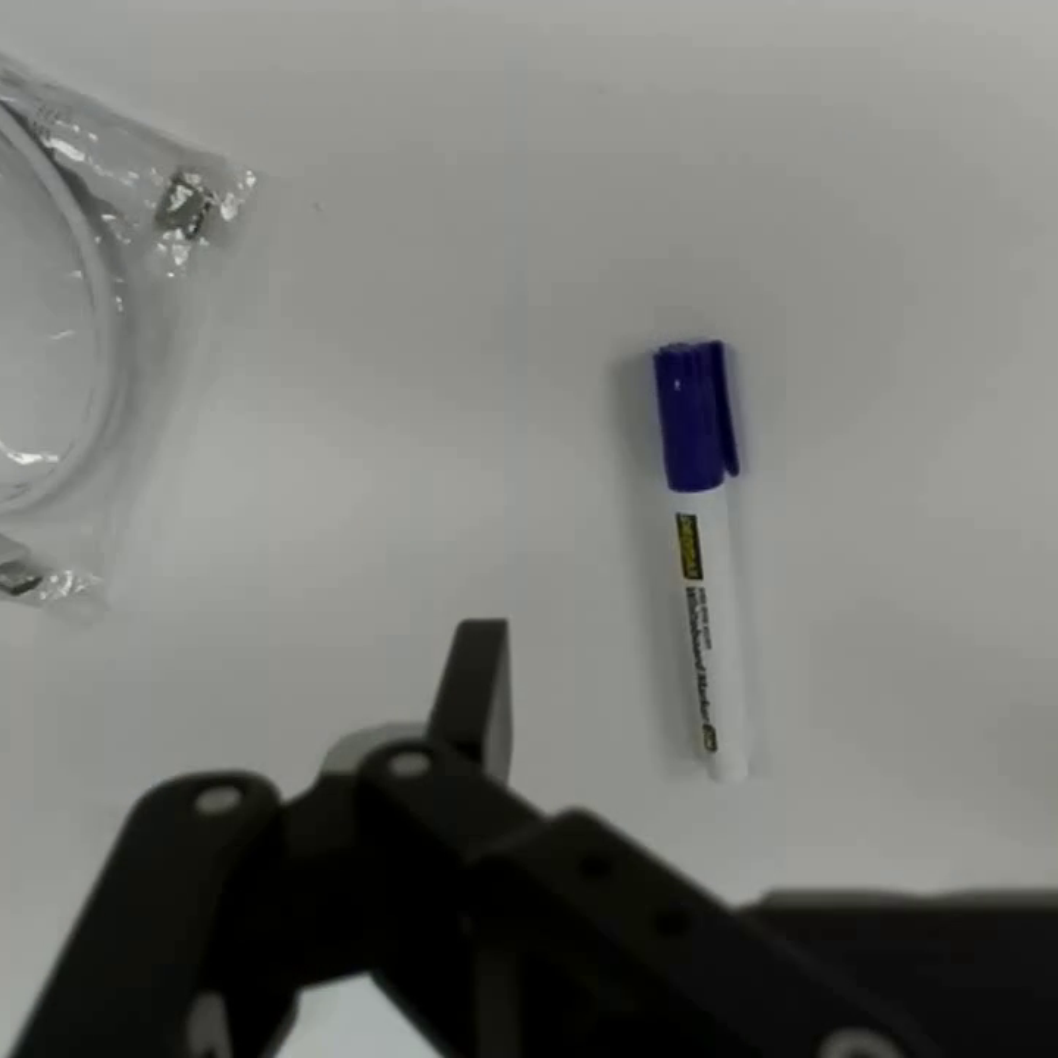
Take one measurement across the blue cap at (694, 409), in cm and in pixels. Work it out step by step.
Real size ≈ 3.9 cm
Endpoints: (686, 342), (705, 489)
Size in the image = √((705 - 686)² + (489 - 342)²) = 148 px
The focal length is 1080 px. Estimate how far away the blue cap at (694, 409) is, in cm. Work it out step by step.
Depth = focal length × real size / size in the image = 1080 × 3.9 / 148 = 28.5 cm
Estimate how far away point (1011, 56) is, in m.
0.257
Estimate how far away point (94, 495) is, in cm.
31.6
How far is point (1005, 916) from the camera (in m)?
0.095
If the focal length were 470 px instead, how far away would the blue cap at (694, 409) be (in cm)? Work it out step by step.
Depth = focal length × real size / size in the image = 470 × 3.9 / 148 = 12.4 cm
